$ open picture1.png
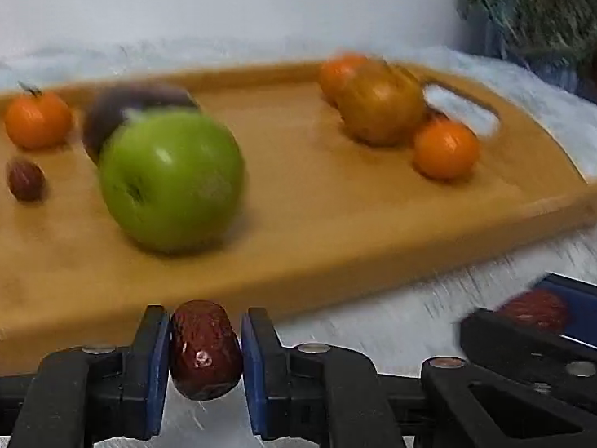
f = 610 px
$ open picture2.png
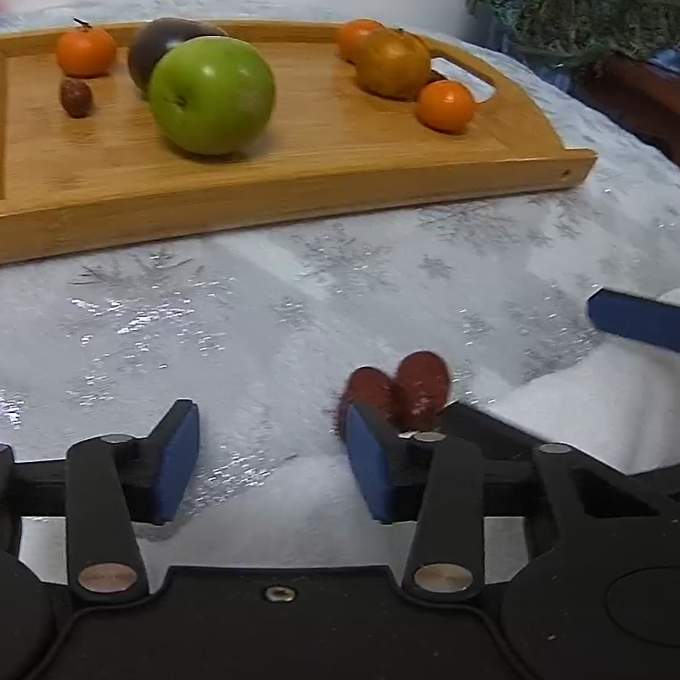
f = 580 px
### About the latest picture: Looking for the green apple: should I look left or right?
left

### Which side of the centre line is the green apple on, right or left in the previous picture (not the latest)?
left

